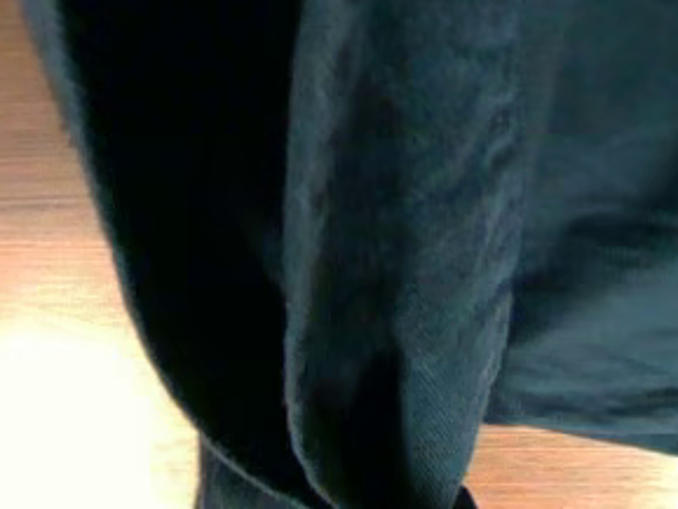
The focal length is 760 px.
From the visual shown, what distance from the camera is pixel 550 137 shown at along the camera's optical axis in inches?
11.12

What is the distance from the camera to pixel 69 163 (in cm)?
32.4

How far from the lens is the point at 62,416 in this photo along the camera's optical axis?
368 millimetres

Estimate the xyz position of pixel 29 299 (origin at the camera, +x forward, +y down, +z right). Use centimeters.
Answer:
(35.0, 2.0, -13.5)

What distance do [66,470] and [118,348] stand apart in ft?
0.245

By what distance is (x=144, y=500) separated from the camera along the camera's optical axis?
0.378 meters

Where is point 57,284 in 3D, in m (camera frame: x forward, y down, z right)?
(0.345, 0.013, -0.121)

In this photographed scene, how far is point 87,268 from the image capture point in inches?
13.36

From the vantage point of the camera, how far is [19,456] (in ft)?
1.246

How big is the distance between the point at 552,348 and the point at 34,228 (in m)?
0.224

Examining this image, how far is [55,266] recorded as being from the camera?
342 millimetres

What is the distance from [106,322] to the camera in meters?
0.348

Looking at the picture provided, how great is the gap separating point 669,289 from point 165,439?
0.235 meters

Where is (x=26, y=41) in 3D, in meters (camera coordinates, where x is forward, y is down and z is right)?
(0.309, -0.083, -0.120)

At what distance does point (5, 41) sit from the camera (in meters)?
0.311
